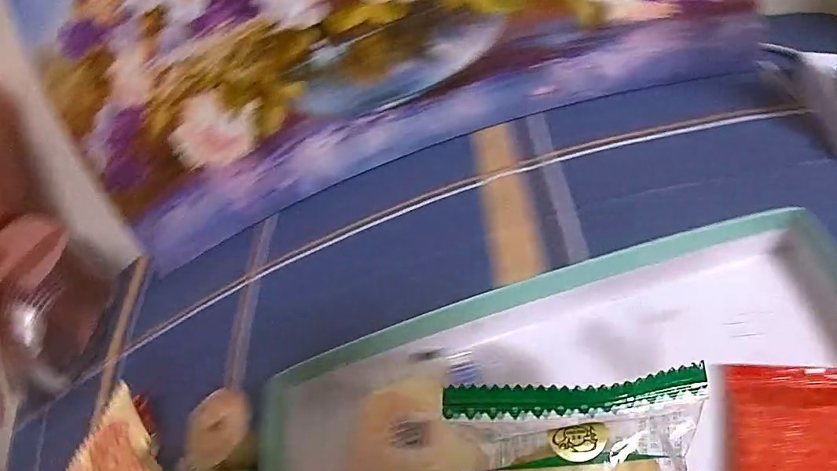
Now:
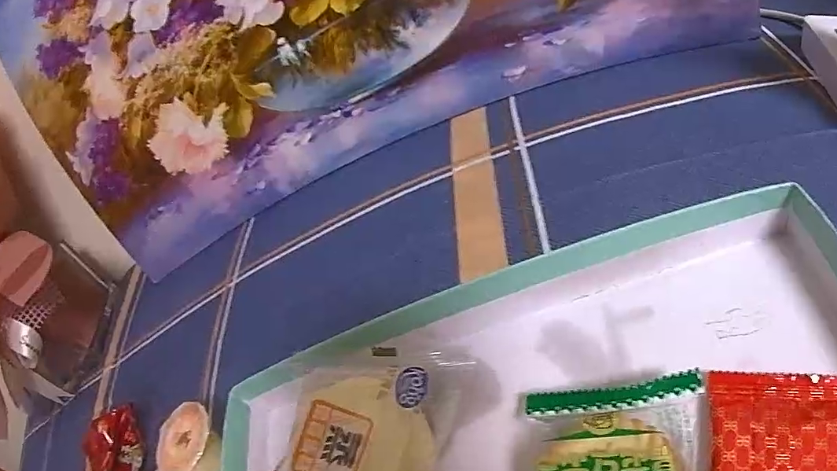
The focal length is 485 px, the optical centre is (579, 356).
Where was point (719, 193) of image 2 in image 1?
[731, 214]
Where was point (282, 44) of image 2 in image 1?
[319, 47]
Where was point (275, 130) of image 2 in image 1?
[304, 130]
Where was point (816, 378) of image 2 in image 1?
[815, 370]
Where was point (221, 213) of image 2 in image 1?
[240, 209]
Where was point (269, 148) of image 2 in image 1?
[297, 148]
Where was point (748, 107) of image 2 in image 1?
[751, 136]
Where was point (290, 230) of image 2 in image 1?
[315, 229]
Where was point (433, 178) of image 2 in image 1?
[463, 186]
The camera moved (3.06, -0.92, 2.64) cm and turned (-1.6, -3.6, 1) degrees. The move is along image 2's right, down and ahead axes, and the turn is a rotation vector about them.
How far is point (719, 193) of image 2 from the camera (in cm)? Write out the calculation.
Match in image 1: (731, 214)
Lens distortion: too large to triangulate
Depth ≈ 22.4 cm
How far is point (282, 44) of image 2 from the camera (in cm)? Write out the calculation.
Match in image 1: (319, 47)
Lens distortion: too large to triangulate
Depth ≈ 23.0 cm
